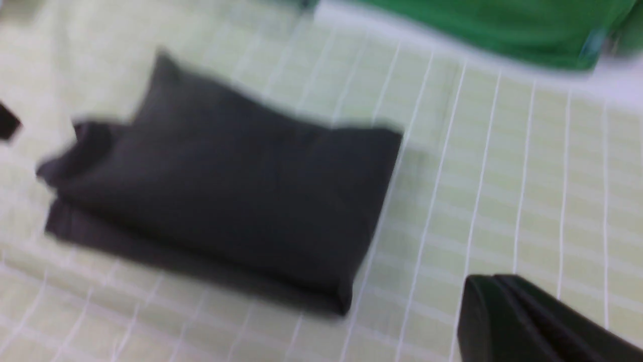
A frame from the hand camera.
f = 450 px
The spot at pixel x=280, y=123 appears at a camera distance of 51 cm.
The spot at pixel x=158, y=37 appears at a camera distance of 63 cm.
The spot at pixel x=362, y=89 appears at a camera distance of 60 cm.
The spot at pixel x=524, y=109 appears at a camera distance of 60 cm.
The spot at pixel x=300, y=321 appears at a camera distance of 44 cm.
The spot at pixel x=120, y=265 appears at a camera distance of 46 cm.
